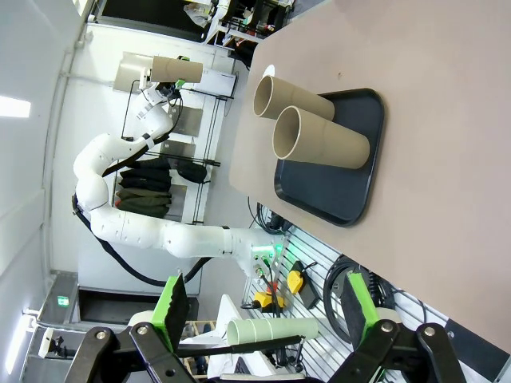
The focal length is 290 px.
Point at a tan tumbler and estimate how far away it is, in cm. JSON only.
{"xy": [306, 137], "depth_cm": 41.2}
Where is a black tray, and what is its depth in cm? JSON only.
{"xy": [332, 193], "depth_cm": 57.1}
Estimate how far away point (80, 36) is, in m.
3.263
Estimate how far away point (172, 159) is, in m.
3.966
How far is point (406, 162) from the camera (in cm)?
41.0
